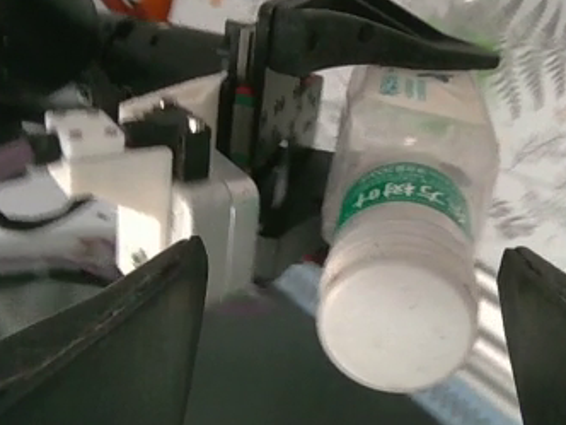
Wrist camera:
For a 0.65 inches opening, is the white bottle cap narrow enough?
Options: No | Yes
No
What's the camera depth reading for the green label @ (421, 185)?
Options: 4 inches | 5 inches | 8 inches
8 inches
